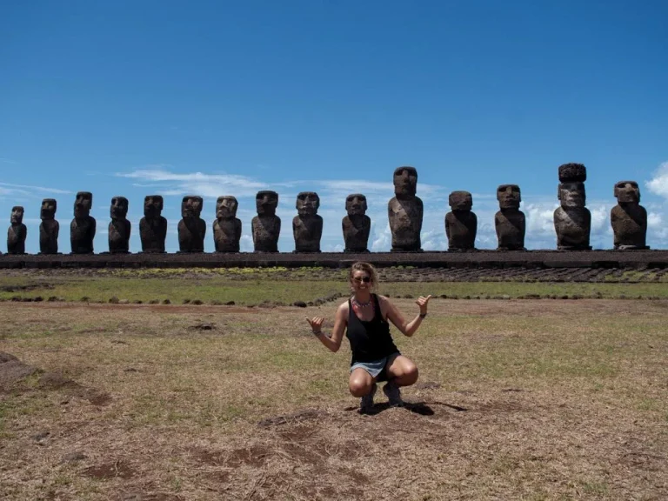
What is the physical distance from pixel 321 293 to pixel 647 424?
39.3 feet

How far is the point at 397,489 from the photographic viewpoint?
3.70m

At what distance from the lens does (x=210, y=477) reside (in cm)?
389

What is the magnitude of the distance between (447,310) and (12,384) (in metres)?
8.10

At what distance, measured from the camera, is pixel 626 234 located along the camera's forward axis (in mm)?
27188

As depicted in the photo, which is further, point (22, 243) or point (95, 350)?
point (22, 243)

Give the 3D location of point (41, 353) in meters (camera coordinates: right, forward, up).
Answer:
(-3.01, 7.45, -1.06)

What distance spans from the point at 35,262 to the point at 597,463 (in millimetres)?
31911

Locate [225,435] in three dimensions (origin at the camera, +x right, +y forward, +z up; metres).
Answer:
(-0.69, 4.65, -1.19)

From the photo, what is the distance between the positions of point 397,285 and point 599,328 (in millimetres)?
9646

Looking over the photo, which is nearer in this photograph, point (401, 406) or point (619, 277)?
point (401, 406)

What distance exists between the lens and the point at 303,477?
3.88m

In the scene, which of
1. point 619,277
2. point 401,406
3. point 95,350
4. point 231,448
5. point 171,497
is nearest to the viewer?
point 171,497

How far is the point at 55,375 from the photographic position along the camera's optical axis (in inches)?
245

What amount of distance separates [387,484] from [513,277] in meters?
17.9

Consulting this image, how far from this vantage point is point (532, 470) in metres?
3.92

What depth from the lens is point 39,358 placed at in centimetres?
714

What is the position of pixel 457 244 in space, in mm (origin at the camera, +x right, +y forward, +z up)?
(4865, 28672, 223)

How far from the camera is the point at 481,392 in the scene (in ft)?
18.9

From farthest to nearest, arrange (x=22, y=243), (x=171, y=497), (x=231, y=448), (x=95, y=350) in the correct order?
(x=22, y=243) > (x=95, y=350) > (x=231, y=448) > (x=171, y=497)

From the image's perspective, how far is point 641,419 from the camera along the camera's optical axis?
4.90m

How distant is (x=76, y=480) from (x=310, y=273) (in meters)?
20.9
